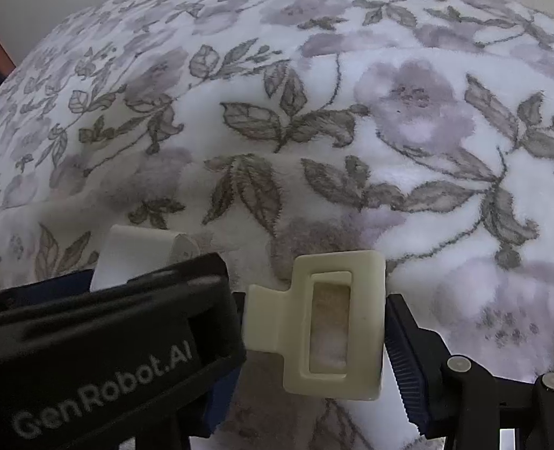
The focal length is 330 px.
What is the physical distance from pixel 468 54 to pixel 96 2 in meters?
0.619

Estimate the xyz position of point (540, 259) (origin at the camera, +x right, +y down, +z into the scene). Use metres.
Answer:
(0.117, 0.017, 0.113)

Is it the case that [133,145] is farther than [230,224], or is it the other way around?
[133,145]

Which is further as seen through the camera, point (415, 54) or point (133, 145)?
point (133, 145)

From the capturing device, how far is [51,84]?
0.321 meters

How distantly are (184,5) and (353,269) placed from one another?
35.5cm

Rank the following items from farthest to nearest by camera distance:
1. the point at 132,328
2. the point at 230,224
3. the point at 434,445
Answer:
the point at 230,224
the point at 434,445
the point at 132,328

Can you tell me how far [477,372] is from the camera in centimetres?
6.4

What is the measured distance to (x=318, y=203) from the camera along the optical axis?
0.498 ft

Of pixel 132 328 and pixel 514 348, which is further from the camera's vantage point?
pixel 514 348

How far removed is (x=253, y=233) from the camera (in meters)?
0.155

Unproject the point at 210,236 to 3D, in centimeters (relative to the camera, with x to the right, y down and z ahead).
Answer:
(-3.3, 0.6, 16.1)

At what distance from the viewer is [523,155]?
5.27 inches

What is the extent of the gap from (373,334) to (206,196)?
0.362 ft

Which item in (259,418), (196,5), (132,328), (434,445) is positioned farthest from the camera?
(196,5)

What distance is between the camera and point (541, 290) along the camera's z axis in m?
0.107

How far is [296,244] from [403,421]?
3.49 inches

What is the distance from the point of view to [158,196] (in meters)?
0.178

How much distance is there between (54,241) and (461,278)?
0.780 ft

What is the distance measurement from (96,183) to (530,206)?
25.8 cm

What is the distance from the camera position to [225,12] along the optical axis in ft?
0.877

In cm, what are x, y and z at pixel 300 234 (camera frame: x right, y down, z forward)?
(1.1, 0.4, 14.9)

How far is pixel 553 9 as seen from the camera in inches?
6.87
